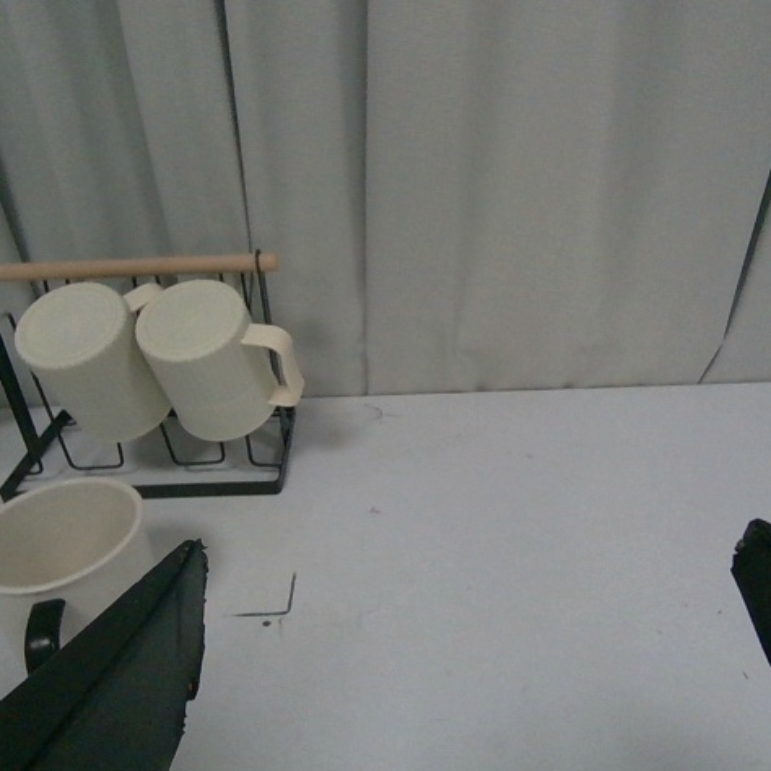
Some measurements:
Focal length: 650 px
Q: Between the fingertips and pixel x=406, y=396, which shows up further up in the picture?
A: Pixel x=406, y=396.
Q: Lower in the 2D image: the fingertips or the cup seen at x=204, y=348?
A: The fingertips.
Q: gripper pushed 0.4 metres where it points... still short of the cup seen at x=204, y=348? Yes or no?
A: No.
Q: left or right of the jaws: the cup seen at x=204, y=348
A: Left.
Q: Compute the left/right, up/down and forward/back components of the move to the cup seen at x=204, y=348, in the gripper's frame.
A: Left: 0.130 metres; down: 0.113 metres; forward: 0.303 metres.
